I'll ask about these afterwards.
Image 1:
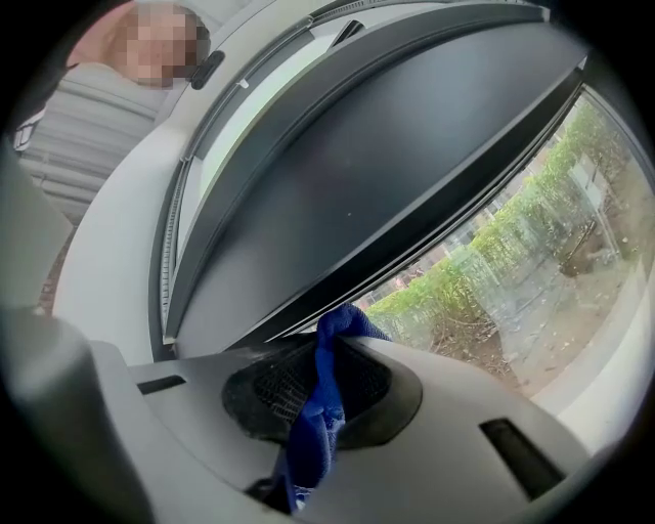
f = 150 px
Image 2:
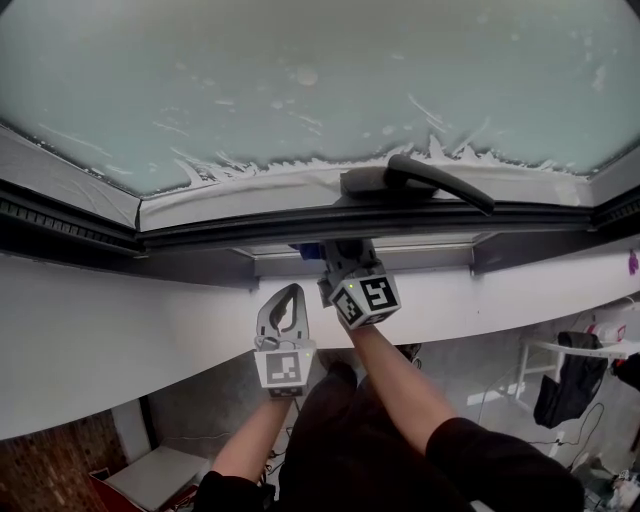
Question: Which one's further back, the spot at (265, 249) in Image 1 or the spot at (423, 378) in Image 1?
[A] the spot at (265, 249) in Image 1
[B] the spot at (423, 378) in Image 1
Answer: A

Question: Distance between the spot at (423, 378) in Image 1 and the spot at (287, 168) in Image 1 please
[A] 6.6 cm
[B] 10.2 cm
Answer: B

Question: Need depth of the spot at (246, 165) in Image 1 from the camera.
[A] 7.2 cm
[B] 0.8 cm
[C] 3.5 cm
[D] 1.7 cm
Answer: A

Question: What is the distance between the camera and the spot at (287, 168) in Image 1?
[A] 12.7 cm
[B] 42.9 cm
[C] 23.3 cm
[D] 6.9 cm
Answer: D

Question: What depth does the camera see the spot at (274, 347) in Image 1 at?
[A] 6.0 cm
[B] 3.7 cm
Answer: A

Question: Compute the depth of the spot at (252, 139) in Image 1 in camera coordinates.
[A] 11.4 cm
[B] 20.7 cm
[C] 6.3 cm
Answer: C

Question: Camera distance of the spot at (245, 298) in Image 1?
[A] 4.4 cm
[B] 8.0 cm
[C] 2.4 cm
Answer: B

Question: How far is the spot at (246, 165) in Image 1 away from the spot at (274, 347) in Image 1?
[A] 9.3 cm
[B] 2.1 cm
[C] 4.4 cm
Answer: A

